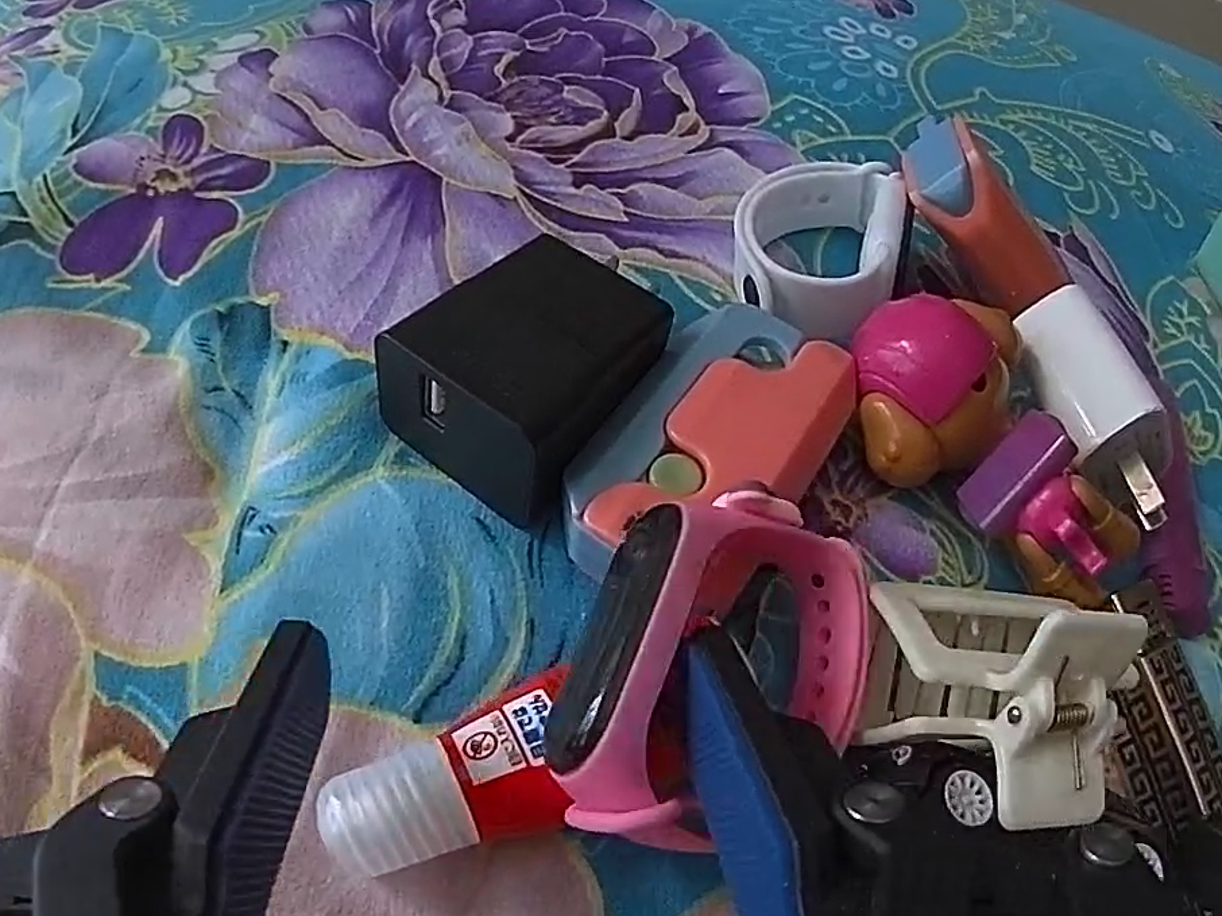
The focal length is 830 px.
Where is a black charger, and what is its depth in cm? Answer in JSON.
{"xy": [518, 375], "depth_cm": 15.6}
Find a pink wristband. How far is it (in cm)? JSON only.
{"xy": [646, 685], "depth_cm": 10.9}
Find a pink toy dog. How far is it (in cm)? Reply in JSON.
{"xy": [939, 375], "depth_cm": 15.4}
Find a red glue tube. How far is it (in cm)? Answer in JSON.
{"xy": [464, 773], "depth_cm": 12.3}
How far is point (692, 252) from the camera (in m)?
0.219
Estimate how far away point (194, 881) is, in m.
0.066
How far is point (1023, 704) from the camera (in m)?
0.102
